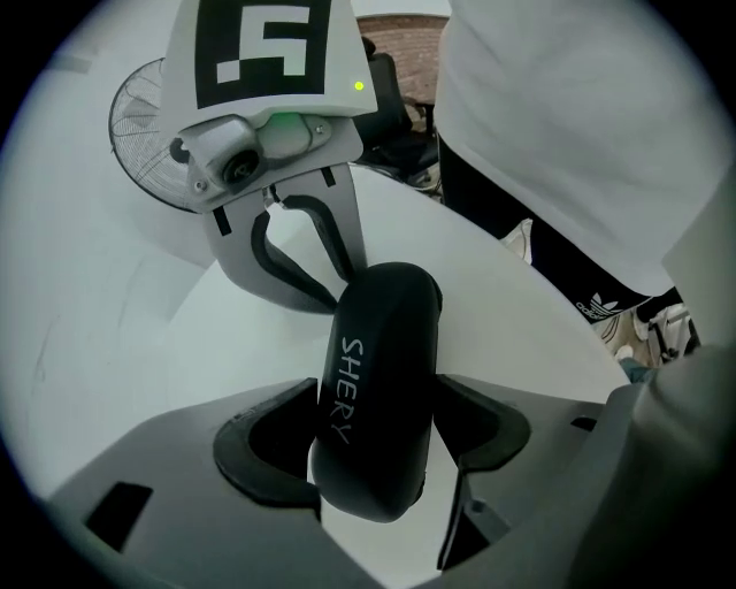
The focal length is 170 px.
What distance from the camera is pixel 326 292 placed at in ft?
0.418

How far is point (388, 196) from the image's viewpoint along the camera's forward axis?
20.4 cm

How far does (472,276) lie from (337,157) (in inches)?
5.29

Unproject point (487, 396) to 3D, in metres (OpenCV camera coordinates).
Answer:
(0.056, 0.051, 0.069)

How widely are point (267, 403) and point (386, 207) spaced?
8.39 inches

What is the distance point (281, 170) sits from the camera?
0.076m

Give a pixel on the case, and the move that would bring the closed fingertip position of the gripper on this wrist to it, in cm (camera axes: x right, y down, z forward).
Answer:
(374, 392), offset (-0.7, 0.3, -1.9)

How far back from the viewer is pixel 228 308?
0.223 meters

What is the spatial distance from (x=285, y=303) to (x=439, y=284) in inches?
4.79

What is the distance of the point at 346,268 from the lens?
0.129m

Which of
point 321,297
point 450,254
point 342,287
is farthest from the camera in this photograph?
point 342,287

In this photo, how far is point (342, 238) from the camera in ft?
0.387

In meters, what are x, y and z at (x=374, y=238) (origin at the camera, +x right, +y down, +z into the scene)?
(0.002, -0.059, 0.184)

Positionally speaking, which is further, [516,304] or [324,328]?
[324,328]

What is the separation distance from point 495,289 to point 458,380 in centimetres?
8.0

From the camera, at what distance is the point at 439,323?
13.1 centimetres

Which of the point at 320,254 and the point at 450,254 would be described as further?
the point at 320,254

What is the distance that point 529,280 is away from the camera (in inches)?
4.65
